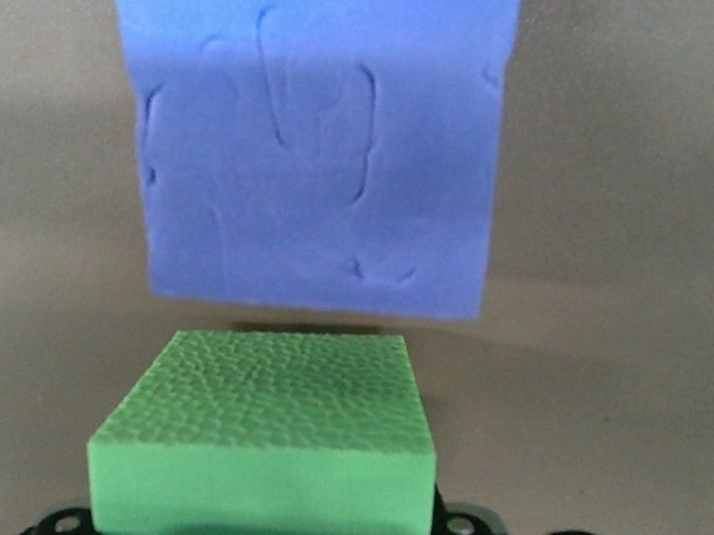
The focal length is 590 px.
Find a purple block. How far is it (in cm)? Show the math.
Position in the image: (324, 116)
Opposite edges: (138, 109), (500, 121)
Apparent span = sqrt((500 - 138)**2 + (121 - 109)**2) = 362 px
Real span ~ 5.6 cm
Depth = focal length * real span / apparent span = 590 * 5.6 / 362 = 9.1 cm
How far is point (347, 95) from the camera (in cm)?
9.0
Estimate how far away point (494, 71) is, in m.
0.087
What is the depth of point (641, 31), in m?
0.136
